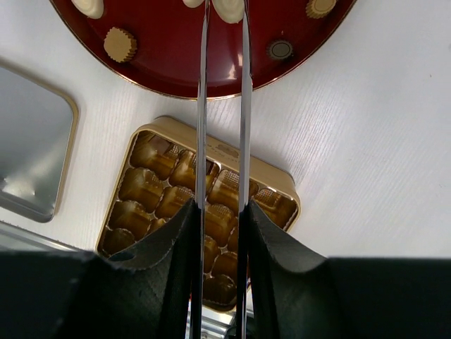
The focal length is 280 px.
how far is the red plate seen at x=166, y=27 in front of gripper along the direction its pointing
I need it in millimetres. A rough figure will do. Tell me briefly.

Approx. 197 mm.

